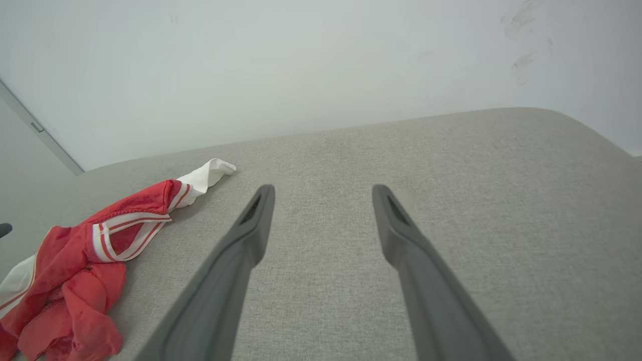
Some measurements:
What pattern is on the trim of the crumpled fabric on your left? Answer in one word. Stripes
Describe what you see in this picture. Two grey gripper fingers reach over a grey fabric-like surface with crumpled red and white cloth on the left and a pale, slightly scuffed wall behind.
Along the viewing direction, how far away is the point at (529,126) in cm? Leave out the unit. 36.4
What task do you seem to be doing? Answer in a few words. Handling or folding cloth
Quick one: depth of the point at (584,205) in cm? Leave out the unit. 23.5
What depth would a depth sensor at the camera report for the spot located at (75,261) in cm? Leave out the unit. 24.5
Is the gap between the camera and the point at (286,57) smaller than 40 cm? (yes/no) No.
